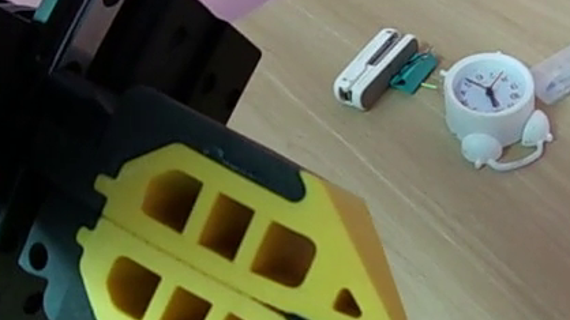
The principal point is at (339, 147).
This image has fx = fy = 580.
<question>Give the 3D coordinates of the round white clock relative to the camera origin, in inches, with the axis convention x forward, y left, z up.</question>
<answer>(20.5, -5.1, 2.1)</answer>
